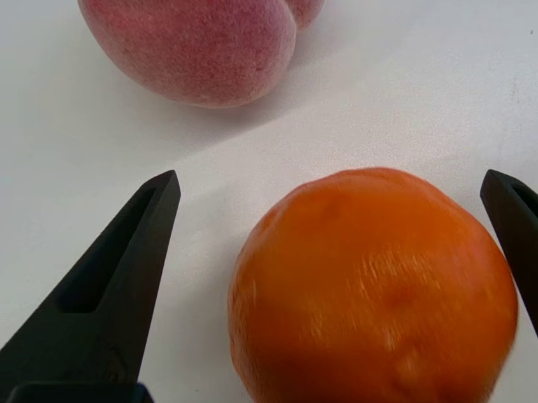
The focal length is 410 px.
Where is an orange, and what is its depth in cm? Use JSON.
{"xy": [373, 296], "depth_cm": 7.2}
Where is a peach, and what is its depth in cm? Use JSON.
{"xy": [195, 25], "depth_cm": 10.0}
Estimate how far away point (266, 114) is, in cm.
15.8
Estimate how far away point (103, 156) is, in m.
0.157
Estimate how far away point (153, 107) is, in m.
0.159
